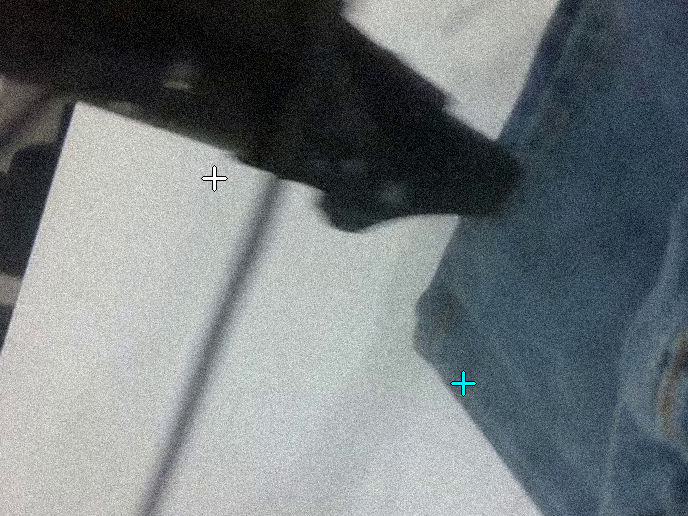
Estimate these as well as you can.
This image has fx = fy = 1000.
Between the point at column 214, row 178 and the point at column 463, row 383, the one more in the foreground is the point at column 463, row 383.
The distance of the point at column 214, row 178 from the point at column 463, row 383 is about 28.4 cm.
